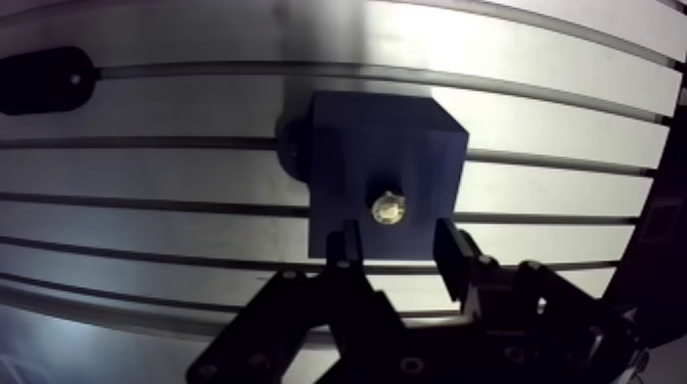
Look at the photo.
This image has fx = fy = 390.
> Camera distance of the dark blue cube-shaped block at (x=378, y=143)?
roughly 17.8 centimeters
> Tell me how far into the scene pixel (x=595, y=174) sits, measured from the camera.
roughly 26.4 centimeters
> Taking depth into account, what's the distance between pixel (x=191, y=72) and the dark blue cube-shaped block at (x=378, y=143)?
roughly 13.6 centimeters
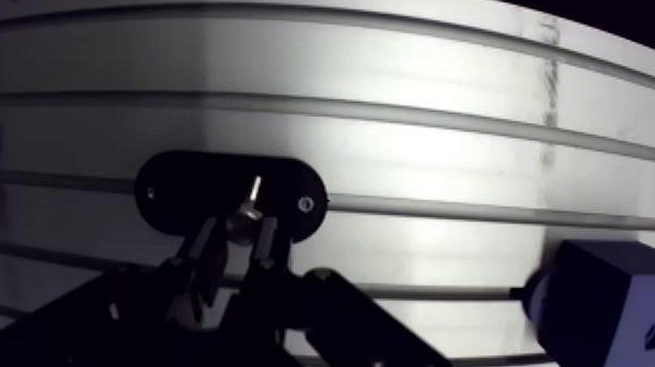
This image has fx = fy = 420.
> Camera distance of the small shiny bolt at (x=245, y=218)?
roughly 17.8 centimeters
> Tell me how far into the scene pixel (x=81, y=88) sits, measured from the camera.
roughly 20.9 centimeters
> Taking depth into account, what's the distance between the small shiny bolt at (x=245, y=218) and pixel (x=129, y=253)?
roughly 9.7 centimeters
